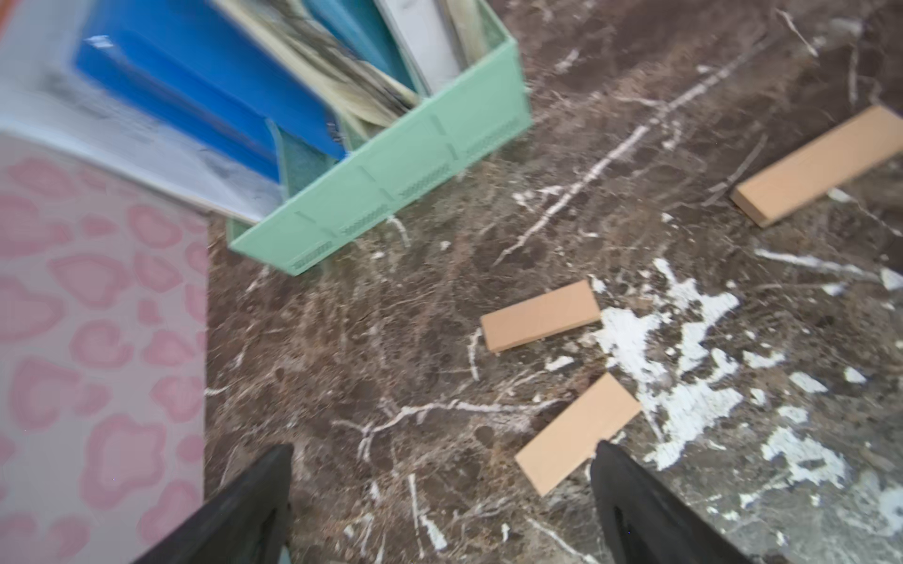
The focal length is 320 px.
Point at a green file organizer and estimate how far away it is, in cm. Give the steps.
Position in the image: (346, 194)
Edges: (227, 242), (518, 55)
Size in pixels = √((518 − 227)² + (242 − 55)²) = 346 px
Real size ≈ 32.6 cm
Depth = focal length × real size / size in pixels = 320 × 32.6 / 346 = 30.2 cm
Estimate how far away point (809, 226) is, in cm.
20.8
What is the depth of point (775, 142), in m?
0.229
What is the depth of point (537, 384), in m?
0.253
